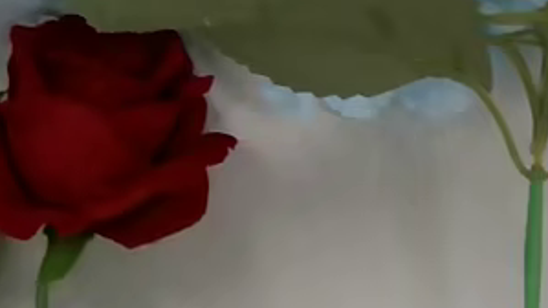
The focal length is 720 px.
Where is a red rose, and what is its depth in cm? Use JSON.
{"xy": [127, 142], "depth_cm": 20.9}
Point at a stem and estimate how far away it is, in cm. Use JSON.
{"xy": [537, 186], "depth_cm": 23.2}
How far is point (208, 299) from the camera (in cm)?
25.4
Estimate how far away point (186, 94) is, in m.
0.23
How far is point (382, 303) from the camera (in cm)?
23.9
